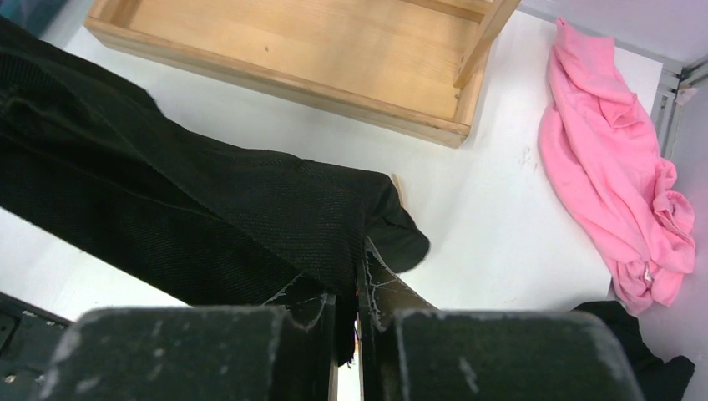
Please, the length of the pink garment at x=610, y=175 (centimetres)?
That's around 40.8 centimetres.

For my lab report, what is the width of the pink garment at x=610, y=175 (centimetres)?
Roughly 16.9 centimetres.

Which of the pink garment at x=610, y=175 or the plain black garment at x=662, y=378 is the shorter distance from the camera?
Should be the plain black garment.

